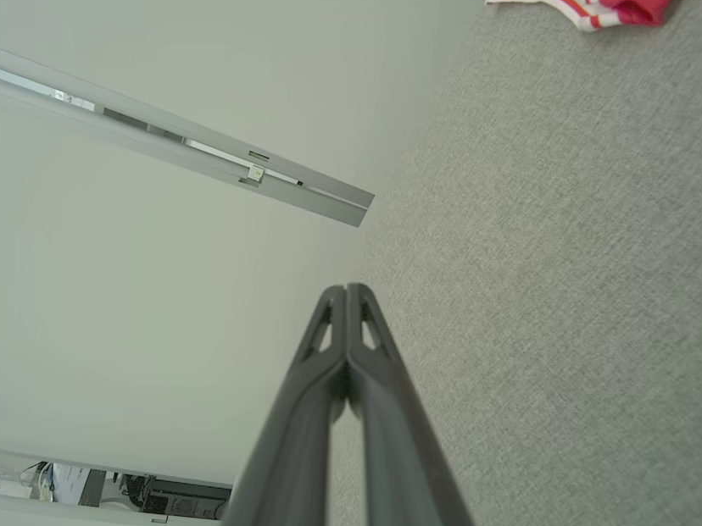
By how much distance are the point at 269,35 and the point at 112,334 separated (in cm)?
69.9

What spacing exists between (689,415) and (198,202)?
2.460ft

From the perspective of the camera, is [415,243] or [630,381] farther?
[415,243]

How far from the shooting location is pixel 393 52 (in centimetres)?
66.0

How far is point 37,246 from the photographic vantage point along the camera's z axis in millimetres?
759

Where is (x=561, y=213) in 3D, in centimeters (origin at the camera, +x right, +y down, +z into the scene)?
(10.0, -2.3, 20.3)

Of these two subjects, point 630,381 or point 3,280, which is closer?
point 630,381

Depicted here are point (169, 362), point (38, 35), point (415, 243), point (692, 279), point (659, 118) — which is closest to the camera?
point (692, 279)

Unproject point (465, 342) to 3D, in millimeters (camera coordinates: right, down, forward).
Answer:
(63, 44, 236)

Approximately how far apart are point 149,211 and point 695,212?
2.571 ft

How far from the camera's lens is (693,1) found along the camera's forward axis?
17.1 cm

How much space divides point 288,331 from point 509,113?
30.54 inches

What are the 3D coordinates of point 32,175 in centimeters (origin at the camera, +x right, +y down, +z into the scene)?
(-54.7, -15.0, 68.8)

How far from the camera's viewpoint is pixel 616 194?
18.0 centimetres

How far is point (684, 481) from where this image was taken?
133 mm

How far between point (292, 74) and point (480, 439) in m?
0.613

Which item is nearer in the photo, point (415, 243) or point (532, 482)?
point (532, 482)

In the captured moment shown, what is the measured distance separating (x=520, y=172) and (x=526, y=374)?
0.111m

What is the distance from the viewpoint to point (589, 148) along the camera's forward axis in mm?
199

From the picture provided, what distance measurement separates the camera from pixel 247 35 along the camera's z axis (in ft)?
2.039

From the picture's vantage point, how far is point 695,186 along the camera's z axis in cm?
15.3

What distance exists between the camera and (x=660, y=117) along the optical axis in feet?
0.564

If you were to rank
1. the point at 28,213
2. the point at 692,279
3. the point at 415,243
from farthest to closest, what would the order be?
1. the point at 28,213
2. the point at 415,243
3. the point at 692,279
